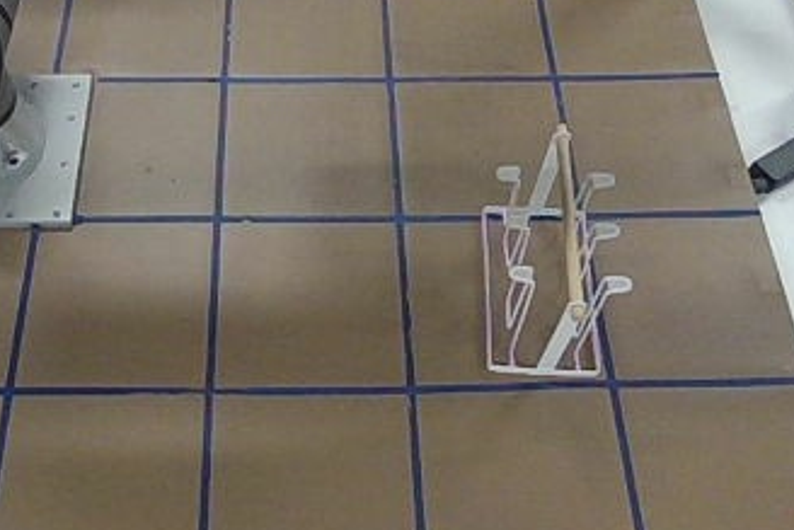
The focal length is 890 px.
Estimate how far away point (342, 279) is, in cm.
113.5
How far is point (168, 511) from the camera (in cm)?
99.4
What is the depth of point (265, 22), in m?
1.354
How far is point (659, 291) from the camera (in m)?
1.119
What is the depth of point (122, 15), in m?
1.354
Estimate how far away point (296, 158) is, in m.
1.228
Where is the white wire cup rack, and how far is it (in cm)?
(543, 296), 111.8 cm
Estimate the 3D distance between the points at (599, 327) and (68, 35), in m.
0.866
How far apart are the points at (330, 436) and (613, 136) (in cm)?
58.4
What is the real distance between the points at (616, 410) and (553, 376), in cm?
8.0
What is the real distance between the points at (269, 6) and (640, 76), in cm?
55.9
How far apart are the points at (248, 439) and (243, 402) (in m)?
0.045
